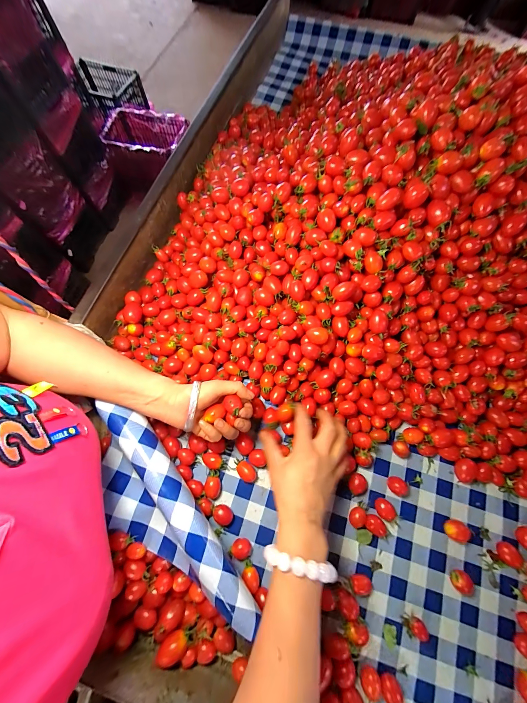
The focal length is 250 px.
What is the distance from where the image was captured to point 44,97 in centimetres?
122.2

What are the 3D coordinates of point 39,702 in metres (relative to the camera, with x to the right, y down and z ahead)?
(-0.146, 0.228, 0.164)

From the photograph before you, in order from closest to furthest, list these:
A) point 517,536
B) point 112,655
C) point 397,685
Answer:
1. point 112,655
2. point 397,685
3. point 517,536

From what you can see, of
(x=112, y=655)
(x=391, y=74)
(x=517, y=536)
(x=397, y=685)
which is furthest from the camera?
(x=391, y=74)

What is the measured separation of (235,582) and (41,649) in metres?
0.170

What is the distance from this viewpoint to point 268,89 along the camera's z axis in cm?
67.9

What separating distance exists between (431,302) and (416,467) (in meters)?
0.264

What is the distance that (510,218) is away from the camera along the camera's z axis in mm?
367

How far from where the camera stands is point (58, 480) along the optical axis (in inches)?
8.81

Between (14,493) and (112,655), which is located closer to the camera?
(14,493)

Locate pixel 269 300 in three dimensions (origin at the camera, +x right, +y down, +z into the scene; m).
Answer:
(0.009, -0.080, 0.397)

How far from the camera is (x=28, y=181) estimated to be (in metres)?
1.219

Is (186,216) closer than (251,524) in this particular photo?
No

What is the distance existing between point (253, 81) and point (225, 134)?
0.659 feet

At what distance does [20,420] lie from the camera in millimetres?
212

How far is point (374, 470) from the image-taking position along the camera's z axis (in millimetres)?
404

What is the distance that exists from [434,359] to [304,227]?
29.6 centimetres

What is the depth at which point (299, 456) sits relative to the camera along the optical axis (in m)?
0.319

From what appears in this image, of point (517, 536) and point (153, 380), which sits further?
point (517, 536)

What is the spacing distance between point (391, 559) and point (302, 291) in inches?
16.20

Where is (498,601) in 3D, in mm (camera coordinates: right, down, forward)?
(327, 348, 352)

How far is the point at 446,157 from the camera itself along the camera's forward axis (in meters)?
0.339

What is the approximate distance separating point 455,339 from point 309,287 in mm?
263
